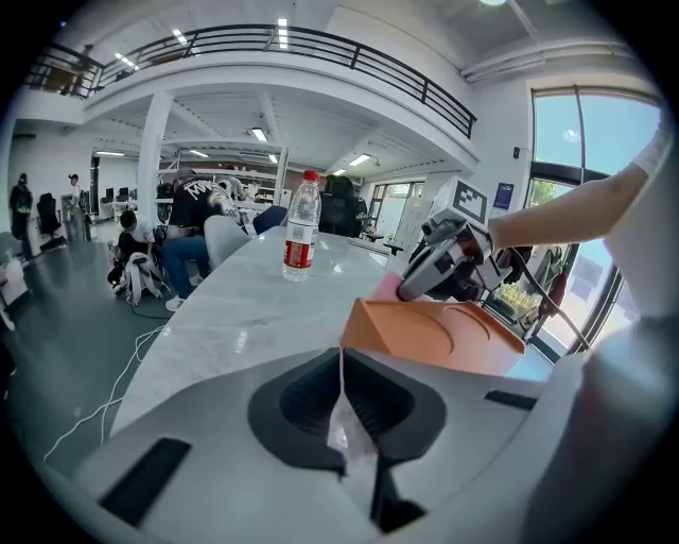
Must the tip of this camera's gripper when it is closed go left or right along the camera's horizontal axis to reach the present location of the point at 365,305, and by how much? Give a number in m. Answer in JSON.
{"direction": "right", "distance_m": 0.021}

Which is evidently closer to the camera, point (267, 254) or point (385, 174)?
point (267, 254)

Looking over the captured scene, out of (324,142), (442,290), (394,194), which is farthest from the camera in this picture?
(394,194)

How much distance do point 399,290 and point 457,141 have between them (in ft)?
11.43

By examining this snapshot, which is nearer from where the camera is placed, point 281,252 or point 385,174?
point 281,252

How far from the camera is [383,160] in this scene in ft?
12.45

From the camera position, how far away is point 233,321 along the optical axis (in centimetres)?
20.2

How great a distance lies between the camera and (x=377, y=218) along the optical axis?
5.05 metres

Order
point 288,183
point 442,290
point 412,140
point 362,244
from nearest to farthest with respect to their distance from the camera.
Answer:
point 442,290, point 362,244, point 412,140, point 288,183

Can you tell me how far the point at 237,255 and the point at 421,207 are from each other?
12.284 feet

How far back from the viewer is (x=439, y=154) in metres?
2.25

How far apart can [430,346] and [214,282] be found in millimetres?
367

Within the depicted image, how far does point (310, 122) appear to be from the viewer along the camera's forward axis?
257.4cm

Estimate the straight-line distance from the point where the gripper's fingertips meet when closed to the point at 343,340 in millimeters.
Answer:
104

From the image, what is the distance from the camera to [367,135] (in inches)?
102.29

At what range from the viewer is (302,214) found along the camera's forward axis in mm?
295

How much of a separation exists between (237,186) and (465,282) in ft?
10.85

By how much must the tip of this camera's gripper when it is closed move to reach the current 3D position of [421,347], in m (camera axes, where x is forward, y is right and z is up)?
(0.032, 0.074, -0.023)

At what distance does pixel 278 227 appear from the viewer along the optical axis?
851mm

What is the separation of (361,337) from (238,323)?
0.562 ft

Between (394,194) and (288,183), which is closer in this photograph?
(394,194)

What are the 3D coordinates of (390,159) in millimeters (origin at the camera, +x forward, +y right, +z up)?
(3611, 1355, 2920)

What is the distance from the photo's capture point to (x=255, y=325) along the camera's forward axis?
20.7cm

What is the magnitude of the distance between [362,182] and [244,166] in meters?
4.07

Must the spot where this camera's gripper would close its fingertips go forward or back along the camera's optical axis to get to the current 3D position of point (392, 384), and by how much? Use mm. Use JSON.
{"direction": "back", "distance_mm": 50}

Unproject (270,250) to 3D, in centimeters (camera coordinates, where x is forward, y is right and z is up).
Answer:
(49.7, -22.5, 6.8)

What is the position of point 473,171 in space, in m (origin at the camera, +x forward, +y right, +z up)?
(2.256, 2.593, 1.924)
